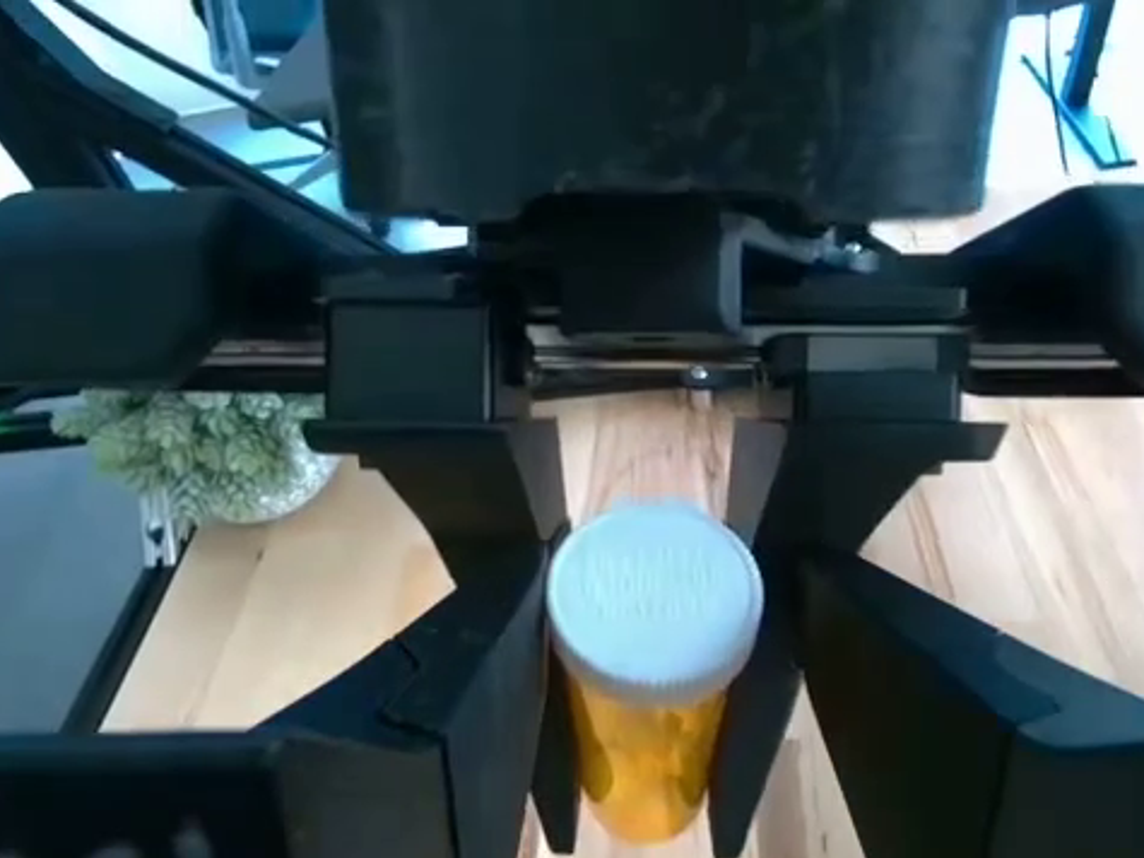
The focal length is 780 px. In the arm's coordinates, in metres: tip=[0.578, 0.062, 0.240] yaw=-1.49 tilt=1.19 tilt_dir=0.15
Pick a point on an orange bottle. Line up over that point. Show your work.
Orange bottle: pixel (653, 594)
Spot straight below the gripper: (685, 566)
Gap right in the image ≈ -0.004 m
Gap up in the image ≈ -0.011 m
Image right, in the arm's axes = (cos(yaw), sin(yaw)) = (cos(-1.49), sin(-1.49)) = (0.081, -0.997)
Image up, in the arm's axes = (-sin(yaw), cos(yaw)) = (0.997, 0.081)
Move = gap right × image right + gap up × image up = -0.004 × (0.081, -0.997) + (-0.011) × (0.997, 0.081) = (-0.011, 0.003) m
Goal = tip + move = (0.578, 0.062) + (-0.011, 0.003) = (0.567, 0.065) m
Length of the move = √((-0.011)² + 0.003²) = 0.011 m
Lined up to begin with (within 0.02 m)? 0.011 < 0.02, so yes
